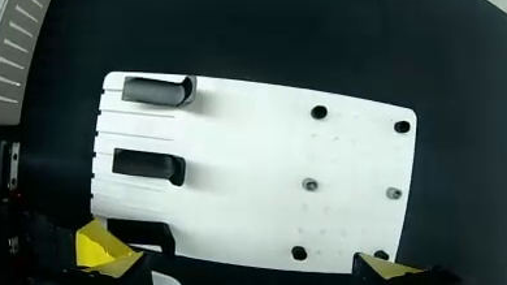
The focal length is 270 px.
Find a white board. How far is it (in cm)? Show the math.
Position in the image: (251, 142)
Edge pixels: (240, 264), (262, 84)
Apparent span = sqrt((262 - 240)^2 + (264 - 84)^2) = 181 px
Physical span: about 15.9 cm
Distance = focal length * physical span / apparent span = 270 * 15.9 / 181 = 23.7 cm
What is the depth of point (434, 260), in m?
0.235
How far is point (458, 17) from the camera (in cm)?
23.1
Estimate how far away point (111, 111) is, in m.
0.229
